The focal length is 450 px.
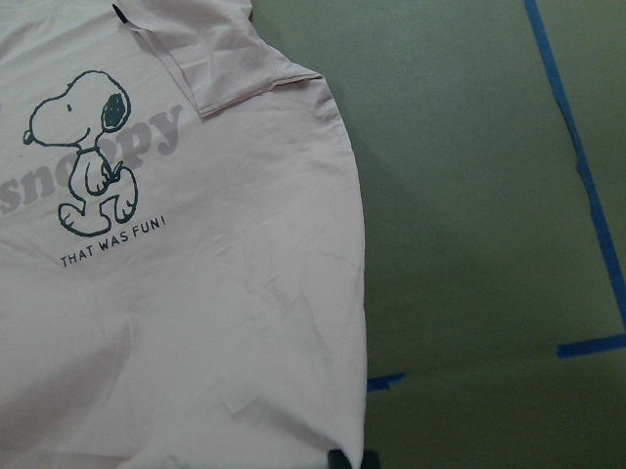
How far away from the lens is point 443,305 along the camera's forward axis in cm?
37.2

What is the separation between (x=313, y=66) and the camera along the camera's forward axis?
1.407ft

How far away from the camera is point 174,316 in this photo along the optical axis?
406 millimetres

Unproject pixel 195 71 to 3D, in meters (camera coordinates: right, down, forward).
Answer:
(-0.118, -0.159, 0.447)

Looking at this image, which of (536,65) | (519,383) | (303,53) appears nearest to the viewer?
(519,383)

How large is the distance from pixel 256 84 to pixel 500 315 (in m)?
0.30

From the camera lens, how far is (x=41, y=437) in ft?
1.32

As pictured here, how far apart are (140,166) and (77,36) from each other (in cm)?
17.0

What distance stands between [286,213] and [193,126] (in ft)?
0.42

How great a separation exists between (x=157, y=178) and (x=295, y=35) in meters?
0.19

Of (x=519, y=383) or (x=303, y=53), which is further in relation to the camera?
(x=303, y=53)

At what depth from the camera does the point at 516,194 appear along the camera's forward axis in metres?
0.38

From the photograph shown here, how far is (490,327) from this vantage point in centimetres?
36.3

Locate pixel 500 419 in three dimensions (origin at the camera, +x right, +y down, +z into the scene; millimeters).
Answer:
(144, 145, 351)

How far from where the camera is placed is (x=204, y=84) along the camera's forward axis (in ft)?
1.45

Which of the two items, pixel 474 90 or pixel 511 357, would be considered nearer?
pixel 511 357

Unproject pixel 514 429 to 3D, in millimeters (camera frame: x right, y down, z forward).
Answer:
(154, 152, 348)

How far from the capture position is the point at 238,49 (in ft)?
1.46

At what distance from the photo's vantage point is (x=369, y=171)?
0.40 m

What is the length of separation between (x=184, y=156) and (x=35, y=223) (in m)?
0.16

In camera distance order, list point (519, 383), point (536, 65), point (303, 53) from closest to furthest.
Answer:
point (519, 383) → point (536, 65) → point (303, 53)

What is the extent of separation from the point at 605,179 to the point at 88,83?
19.39 inches

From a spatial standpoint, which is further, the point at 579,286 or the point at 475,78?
the point at 475,78
